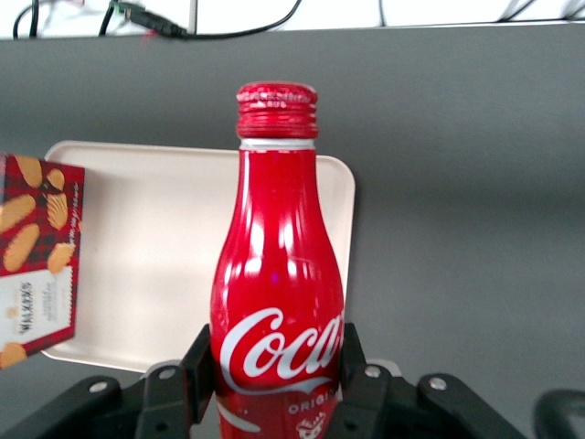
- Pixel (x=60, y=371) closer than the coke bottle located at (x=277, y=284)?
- no
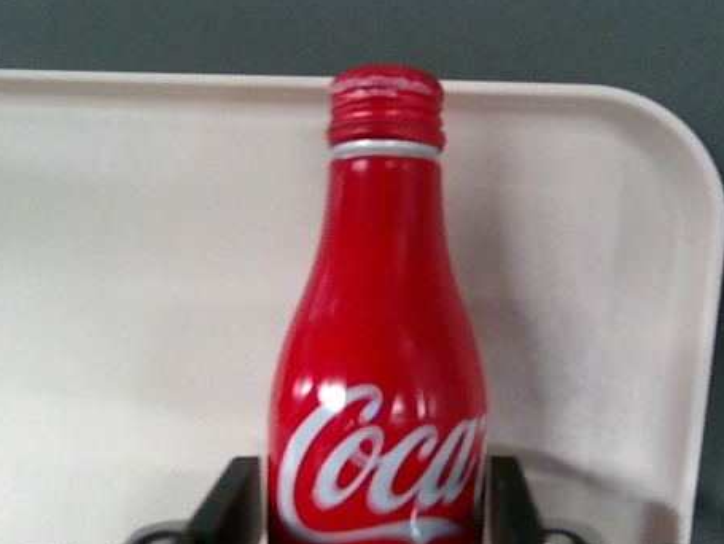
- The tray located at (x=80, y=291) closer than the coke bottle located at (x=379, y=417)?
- no
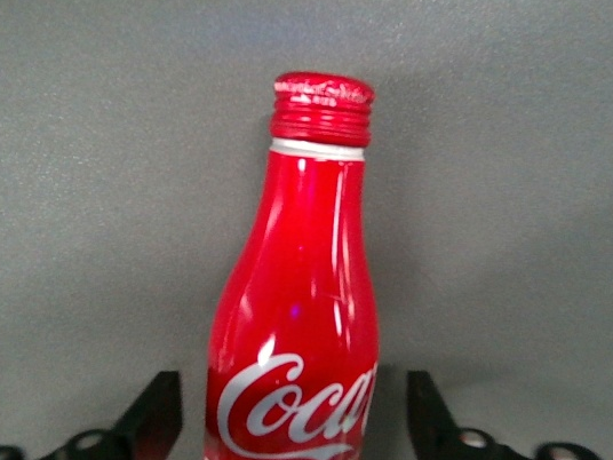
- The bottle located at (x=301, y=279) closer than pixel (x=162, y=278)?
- yes
